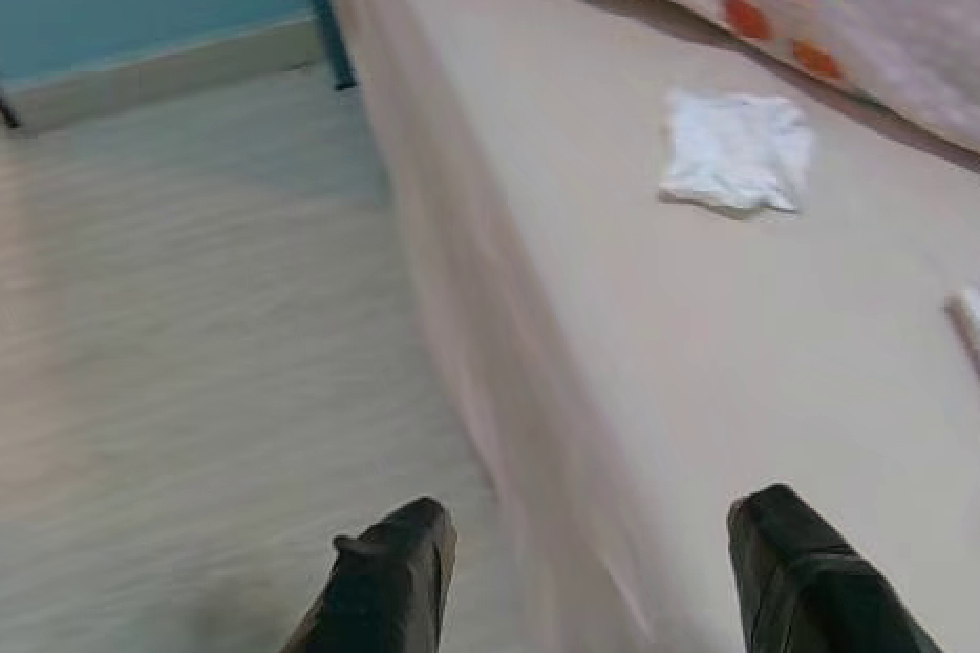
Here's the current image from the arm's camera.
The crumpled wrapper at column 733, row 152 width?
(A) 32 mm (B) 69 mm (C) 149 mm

B

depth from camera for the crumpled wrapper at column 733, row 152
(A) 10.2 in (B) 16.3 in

B

